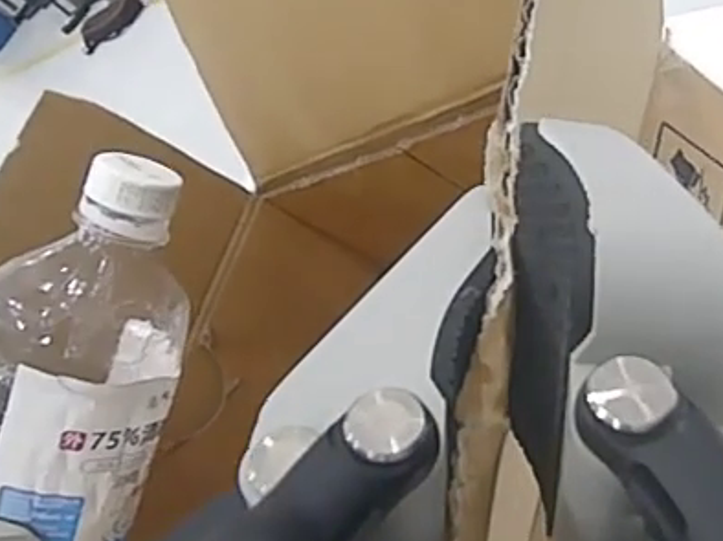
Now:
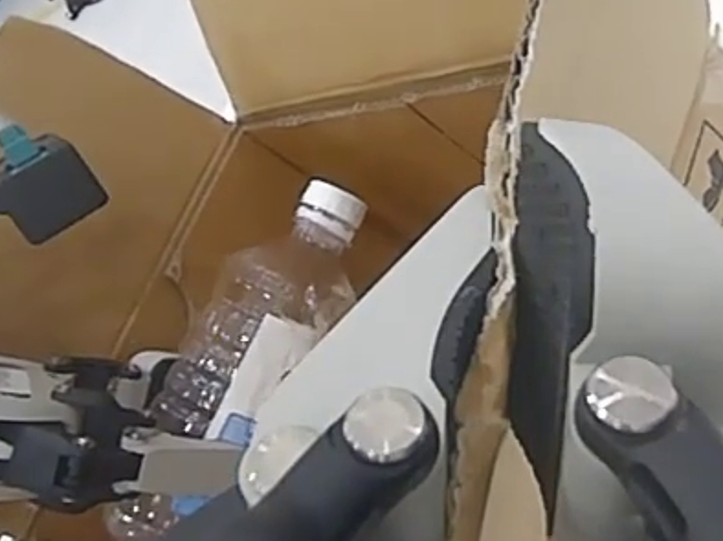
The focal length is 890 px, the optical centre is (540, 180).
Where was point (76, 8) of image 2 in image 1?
[92, 43]
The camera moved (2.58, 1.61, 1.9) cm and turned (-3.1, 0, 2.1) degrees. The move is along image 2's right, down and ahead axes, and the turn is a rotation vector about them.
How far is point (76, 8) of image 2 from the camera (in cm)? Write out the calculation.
Match in image 1: (92, 43)
Lens distortion: too large to triangulate
Estimated depth: about 420.4 cm
